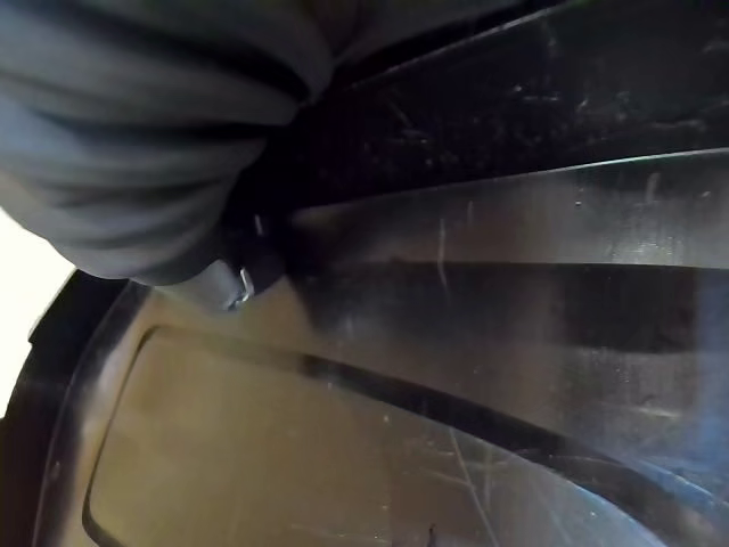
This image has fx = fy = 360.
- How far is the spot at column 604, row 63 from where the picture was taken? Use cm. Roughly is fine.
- 7 cm
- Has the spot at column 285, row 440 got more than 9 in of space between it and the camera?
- no
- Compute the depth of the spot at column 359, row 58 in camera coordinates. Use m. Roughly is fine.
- 0.07 m
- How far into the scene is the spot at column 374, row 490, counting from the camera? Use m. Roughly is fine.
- 0.10 m
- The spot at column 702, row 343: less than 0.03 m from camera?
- no
